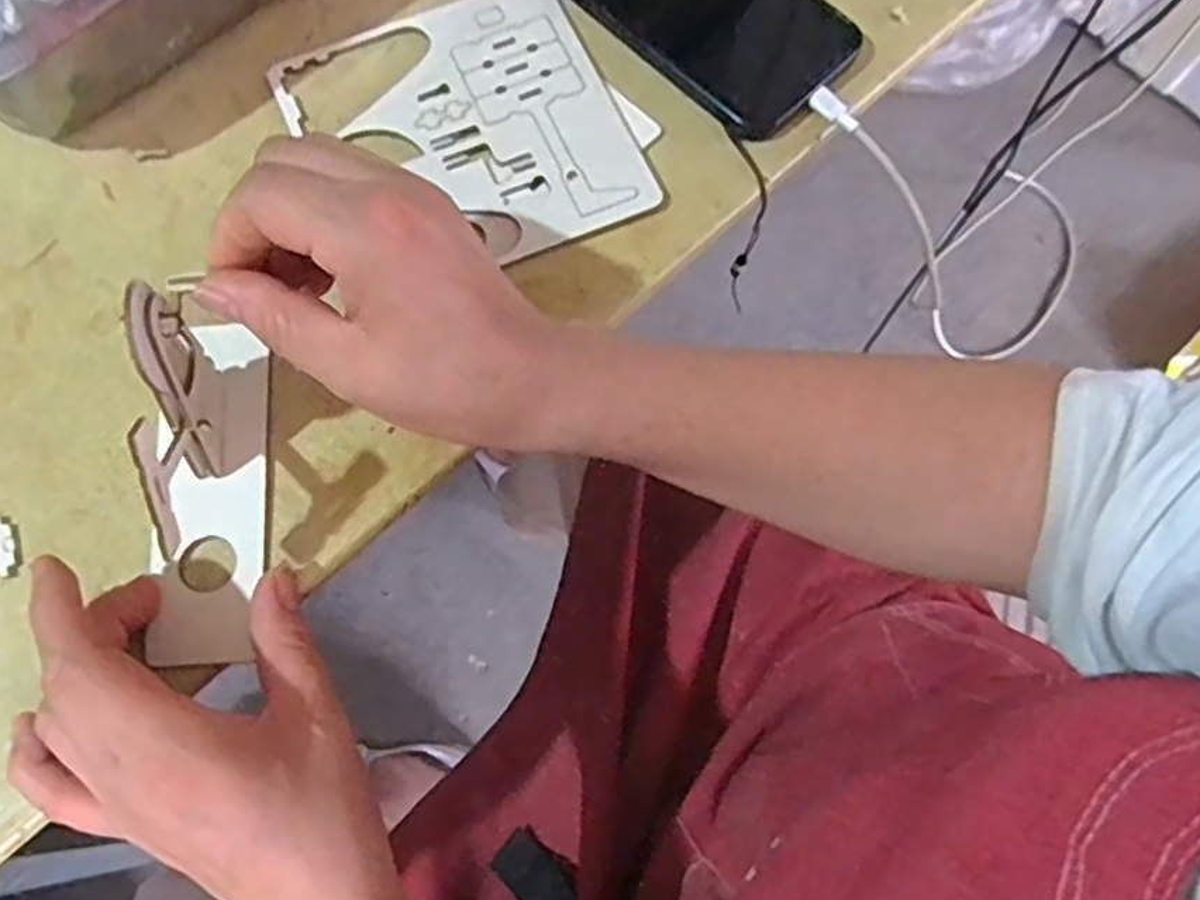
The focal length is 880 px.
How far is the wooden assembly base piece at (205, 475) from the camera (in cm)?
32.8
